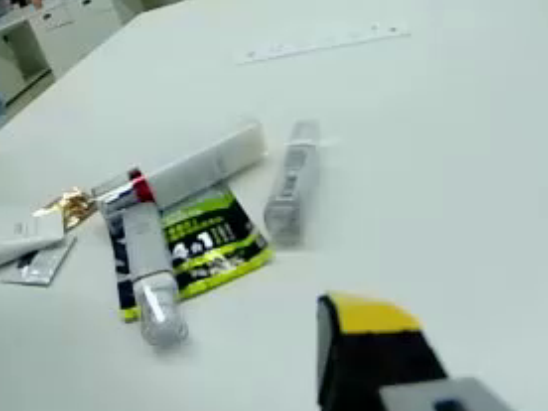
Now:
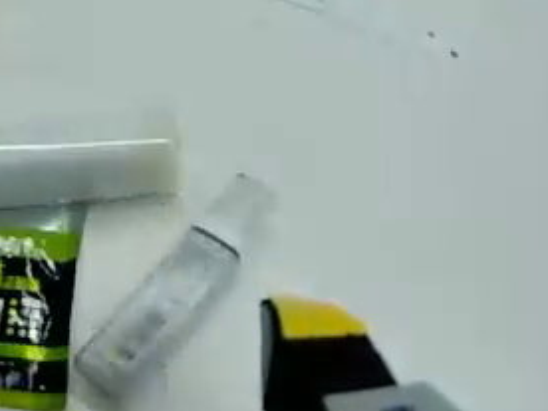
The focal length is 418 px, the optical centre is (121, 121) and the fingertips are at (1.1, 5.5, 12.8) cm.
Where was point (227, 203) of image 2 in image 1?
[298, 136]
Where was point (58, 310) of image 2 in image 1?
[238, 224]
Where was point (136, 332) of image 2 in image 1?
[286, 186]
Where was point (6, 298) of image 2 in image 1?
[208, 230]
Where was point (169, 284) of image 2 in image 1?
[290, 167]
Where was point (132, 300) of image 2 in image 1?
[276, 182]
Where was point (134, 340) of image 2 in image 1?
[287, 189]
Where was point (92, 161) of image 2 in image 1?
[219, 148]
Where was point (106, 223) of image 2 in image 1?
[239, 183]
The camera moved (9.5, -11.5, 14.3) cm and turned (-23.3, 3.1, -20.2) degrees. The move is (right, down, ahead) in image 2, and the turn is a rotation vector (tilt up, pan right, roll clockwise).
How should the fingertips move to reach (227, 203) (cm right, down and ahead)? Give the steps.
Same point in image 1: (298, 136)
Lens distortion: noticeable, but triangulation still works here
Corrected for the turn = (298, 136) rotated by (23.3, -3.1, 20.2) degrees = (292, 24)
Parallax in y = 24 - 203 = -179 px
Pixels from centre = 24 - 121 = -97 px
Depth = (focal length * move down - pixels from centre * move ahead) / parallax = (418 * (-11.5) - (-97) * 14.3) / (-179) = (-4807 - (-1387.1)) / (-179) = -3419.9 / (-179) = 19.1 cm
Right of the camera: about 5.0 cm
Down from the camera: about 3.9 cm
From the fingertips = (right, down, depth) - fingertips = (5.0, 3.9, 19.1) - (1.1, 5.5, 12.8) = (3.9, -1.6, 6.3) cm
Would the fingertips close on that exact spot? no
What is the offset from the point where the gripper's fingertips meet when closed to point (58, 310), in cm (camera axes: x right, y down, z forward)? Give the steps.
Same point in image 1: (238, 224)
Lens distortion: noticeable, but triangulation still works here
Corrected for the turn = (238, 224) rotated by (23.3, -3.1, 20.2) degrees = (199, 83)
Parallax in y = 83 - 310 = -227 px
Pixels from centre = 83 - 121 = -38 px
Depth = (focal length * move down - pixels from centre * move ahead) / parallax = (418 * (-11.5) - (-38) * 14.3) / (-227) = (-4807 - (-543.4)) / (-227) = -4263.6 / (-227) = 18.8 cm
Right of the camera: about -3.1 cm
Down from the camera: about 9.3 cm
From the fingertips = (right, down, depth) - fingertips = (-3.1, 9.3, 18.8) - (1.1, 5.5, 12.8) = (-4.2, 3.8, 6.0) cm
Would the fingertips close on that exact spot? no
